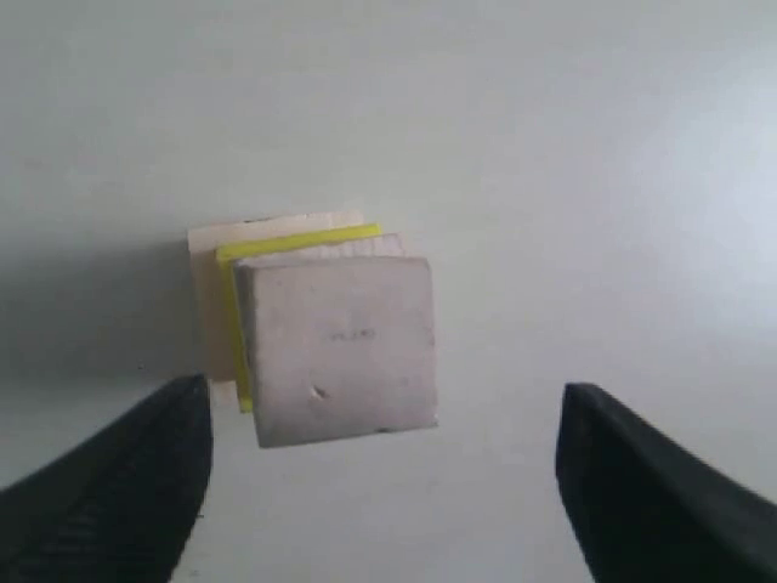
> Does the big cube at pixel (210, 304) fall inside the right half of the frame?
No
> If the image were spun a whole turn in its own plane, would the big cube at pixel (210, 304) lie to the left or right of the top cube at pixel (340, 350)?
Left
